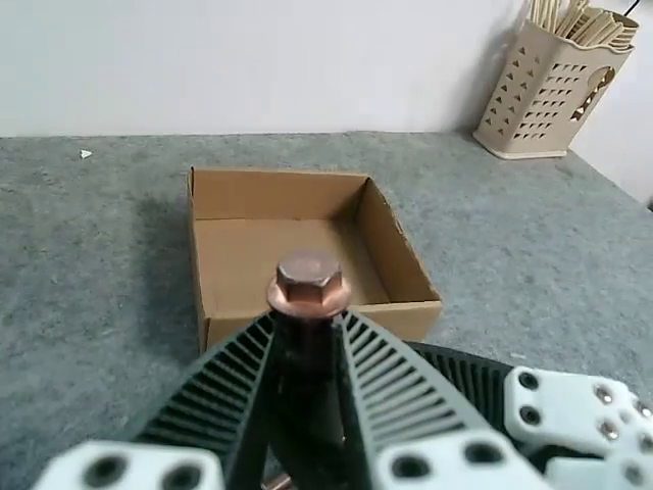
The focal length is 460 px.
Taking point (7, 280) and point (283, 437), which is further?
point (7, 280)

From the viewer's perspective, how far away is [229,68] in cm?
46.2

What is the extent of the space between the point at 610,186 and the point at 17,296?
69.1cm

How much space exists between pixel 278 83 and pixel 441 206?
0.220m

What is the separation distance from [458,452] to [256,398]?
0.041m

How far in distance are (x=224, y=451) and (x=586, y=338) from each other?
39.6 centimetres

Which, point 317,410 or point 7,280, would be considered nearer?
point 317,410

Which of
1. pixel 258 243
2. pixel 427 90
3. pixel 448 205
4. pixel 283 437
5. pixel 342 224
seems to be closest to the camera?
pixel 283 437

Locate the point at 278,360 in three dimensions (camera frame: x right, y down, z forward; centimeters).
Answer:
(-1.2, 2.8, 11.1)

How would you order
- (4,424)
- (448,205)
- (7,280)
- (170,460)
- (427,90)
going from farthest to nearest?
1. (427,90)
2. (448,205)
3. (7,280)
4. (4,424)
5. (170,460)

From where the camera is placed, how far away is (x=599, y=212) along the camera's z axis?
1.868 ft

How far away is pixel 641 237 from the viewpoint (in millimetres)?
547

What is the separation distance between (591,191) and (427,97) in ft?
0.823

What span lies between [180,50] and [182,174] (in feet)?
0.374

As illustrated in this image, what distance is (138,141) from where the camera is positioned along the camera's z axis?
460 mm

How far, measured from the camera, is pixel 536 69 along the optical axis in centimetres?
54.8

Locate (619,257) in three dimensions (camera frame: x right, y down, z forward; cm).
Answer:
(31.9, 1.4, 50.2)

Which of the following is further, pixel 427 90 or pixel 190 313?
pixel 427 90

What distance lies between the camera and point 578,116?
618 mm

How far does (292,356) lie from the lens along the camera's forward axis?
4.51 inches

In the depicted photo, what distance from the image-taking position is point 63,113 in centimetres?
42.3

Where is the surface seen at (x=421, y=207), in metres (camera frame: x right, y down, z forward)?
(0.101, -0.040, 0.487)

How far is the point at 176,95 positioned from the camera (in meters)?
0.457
